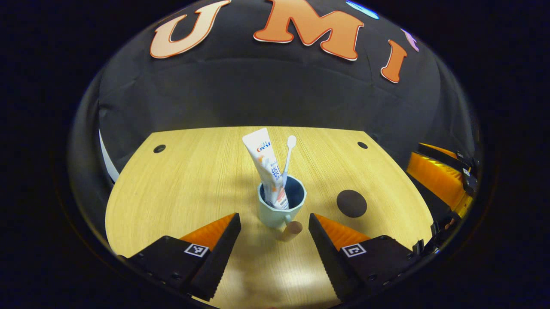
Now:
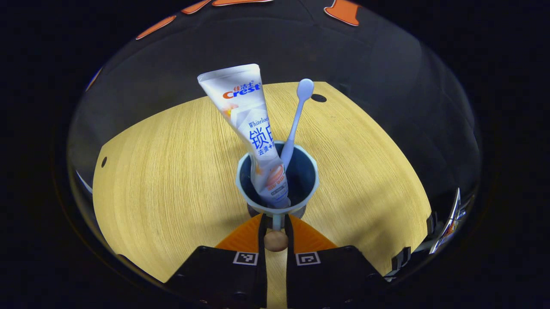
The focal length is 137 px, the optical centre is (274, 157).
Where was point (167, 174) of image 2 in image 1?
[193, 184]
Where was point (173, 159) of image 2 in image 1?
[200, 174]
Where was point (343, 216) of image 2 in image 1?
hidden
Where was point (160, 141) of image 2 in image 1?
[191, 157]
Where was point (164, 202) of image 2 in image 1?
[184, 204]
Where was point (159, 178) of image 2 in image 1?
[185, 185]
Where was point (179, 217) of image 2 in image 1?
[195, 217]
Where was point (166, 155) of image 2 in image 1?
[195, 169]
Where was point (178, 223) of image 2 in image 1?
[192, 221]
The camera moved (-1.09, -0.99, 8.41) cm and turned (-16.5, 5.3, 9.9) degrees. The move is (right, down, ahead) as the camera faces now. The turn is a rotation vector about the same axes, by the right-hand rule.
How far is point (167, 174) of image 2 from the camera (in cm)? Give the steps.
Match in image 1: (193, 184)
Lens distortion: too large to triangulate
Depth by eye ≈ 21.3 cm
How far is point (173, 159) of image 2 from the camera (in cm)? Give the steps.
Match in image 1: (200, 174)
Lens distortion: too large to triangulate
Depth by eye ≈ 23.5 cm
